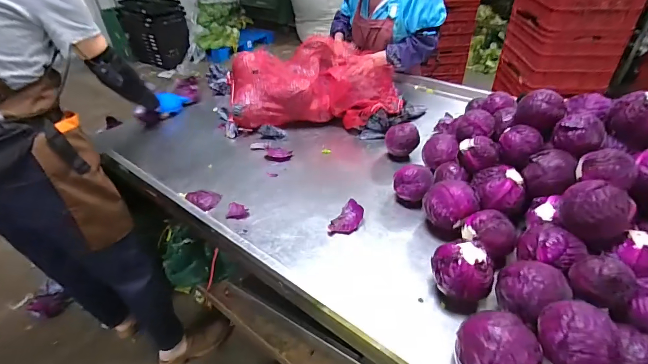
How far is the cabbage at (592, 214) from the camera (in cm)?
67.1
